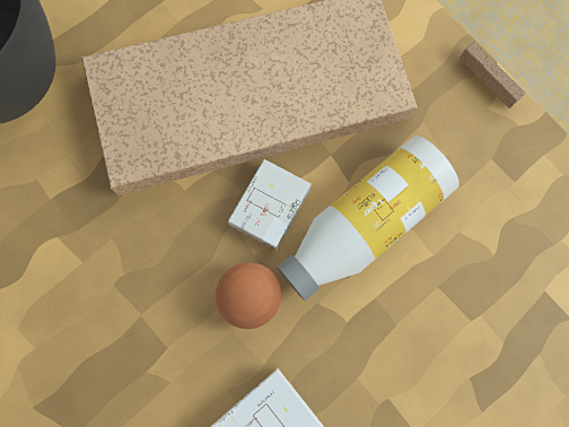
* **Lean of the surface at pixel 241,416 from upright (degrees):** 90
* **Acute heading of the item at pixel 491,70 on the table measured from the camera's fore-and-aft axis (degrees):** 39
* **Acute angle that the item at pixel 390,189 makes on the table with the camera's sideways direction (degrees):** 39
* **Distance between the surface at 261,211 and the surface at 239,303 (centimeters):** 6.9
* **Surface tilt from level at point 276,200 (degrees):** 0
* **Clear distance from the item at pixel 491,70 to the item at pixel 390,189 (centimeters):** 8.2
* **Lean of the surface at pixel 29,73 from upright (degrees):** 7
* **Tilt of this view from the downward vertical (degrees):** 10
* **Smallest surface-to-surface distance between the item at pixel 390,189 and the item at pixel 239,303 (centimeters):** 0.4
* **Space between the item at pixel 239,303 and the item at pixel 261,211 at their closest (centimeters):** 1.5
